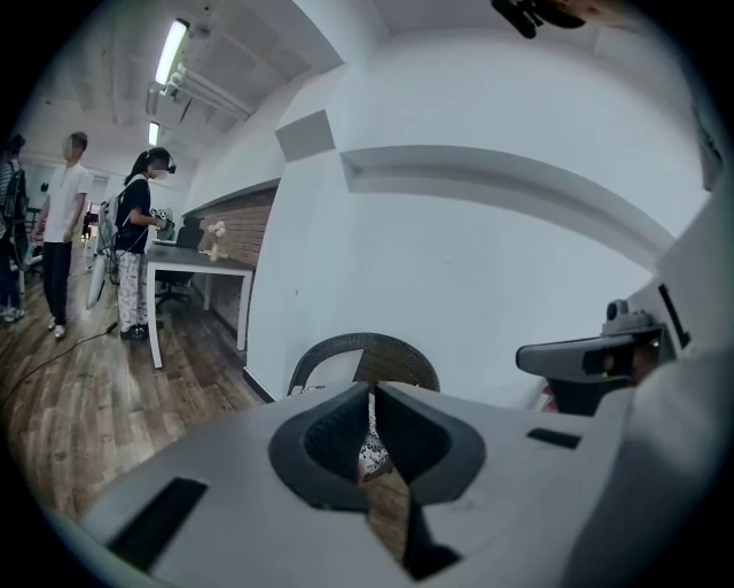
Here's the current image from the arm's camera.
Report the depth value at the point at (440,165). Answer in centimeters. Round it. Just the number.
65
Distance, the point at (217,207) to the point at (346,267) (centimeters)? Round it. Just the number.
247
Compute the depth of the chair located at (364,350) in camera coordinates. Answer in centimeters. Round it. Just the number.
76
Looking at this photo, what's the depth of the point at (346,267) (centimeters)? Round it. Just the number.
87
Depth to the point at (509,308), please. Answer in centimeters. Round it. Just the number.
57
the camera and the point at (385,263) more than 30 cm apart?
Yes.
